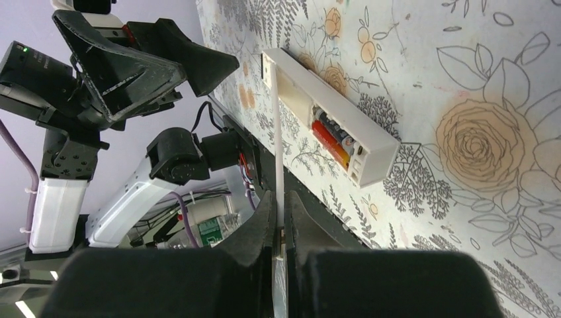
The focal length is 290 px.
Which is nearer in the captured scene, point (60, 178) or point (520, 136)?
point (520, 136)

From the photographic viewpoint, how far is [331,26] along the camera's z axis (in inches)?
7.32

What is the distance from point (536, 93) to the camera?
0.094 m

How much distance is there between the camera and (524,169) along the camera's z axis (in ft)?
0.339

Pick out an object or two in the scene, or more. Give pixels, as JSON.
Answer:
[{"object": "thin white cover", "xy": [276, 152]}]

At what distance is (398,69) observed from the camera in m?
0.145

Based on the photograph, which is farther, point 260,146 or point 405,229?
point 260,146

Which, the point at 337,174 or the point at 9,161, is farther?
the point at 9,161

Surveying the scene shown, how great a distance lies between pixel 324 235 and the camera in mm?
87

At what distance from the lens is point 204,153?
47.5cm

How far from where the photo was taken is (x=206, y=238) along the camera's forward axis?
2.521ft

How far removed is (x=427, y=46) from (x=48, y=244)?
0.579 m

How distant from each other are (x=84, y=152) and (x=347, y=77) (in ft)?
1.134

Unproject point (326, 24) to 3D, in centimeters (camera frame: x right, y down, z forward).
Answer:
(2.9, -9.2, 19.1)

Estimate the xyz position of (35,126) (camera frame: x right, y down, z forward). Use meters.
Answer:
(-0.559, -0.080, 0.638)

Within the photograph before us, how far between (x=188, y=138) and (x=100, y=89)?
0.214 metres

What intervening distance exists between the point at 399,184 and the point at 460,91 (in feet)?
0.214

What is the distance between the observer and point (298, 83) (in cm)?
20.5
